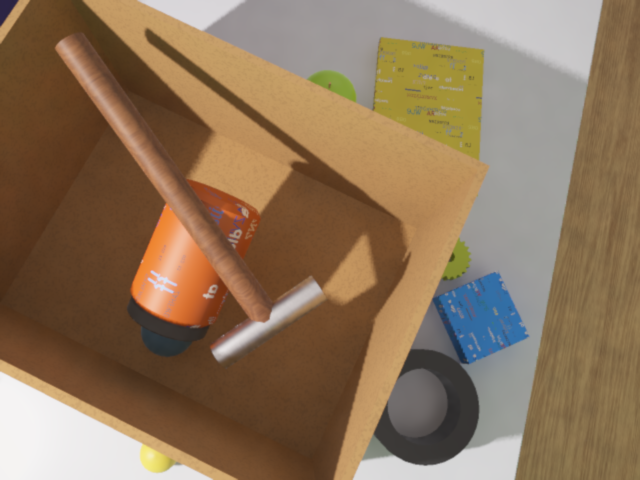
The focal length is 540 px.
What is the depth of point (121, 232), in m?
0.625
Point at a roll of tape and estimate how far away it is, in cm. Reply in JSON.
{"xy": [453, 421], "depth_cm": 57.2}
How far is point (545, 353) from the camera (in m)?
1.281
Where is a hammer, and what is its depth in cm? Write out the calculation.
Location: (190, 211)
Endpoints: (74, 33), (275, 334)
Size in pixels = √((275 - 74)² + (334 - 33)²) = 362 px
Physical size ≈ 29.3 cm
Distance from the camera = focal length × physical size / size in pixels = 540 × 29.3 / 362 = 43.7 cm
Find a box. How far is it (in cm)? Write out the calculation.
Location: (480, 318)
Endpoints: (465, 284), (496, 351)
Size in pixels = √((496 - 465)² + (351 - 284)²) = 74 px
Physical size ≈ 8.0 cm
Distance from the camera = focal length × physical size / size in pixels = 540 × 8.0 / 74 = 58.4 cm
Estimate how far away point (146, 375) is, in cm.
59.6
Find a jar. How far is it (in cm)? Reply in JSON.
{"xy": [184, 273], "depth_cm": 47.7}
